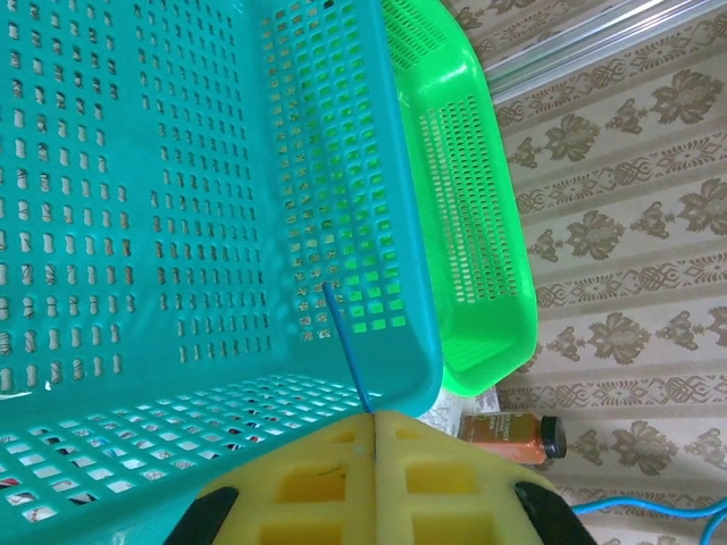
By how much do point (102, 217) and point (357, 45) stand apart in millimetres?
200

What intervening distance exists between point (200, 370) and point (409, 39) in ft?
1.322

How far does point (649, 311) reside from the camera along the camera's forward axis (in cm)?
56.2

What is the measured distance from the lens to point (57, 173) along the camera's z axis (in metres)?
0.216

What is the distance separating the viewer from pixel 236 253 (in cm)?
29.7

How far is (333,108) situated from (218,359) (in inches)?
7.30

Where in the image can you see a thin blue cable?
[345,348]

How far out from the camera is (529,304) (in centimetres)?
49.9

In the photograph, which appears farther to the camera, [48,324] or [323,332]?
[323,332]

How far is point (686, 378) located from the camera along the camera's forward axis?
538mm

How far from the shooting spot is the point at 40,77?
21.8 cm

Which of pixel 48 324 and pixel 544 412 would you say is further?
pixel 544 412

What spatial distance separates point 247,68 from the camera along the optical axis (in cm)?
33.4

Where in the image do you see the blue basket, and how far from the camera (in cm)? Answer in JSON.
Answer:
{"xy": [170, 170], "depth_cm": 26.7}

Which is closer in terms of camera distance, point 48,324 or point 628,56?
point 48,324

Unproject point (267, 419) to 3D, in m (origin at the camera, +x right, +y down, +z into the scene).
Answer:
(-0.047, 0.069, 0.208)

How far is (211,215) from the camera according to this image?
28.5cm

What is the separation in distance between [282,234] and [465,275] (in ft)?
0.915

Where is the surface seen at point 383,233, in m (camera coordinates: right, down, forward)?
(0.010, -0.026, 0.288)
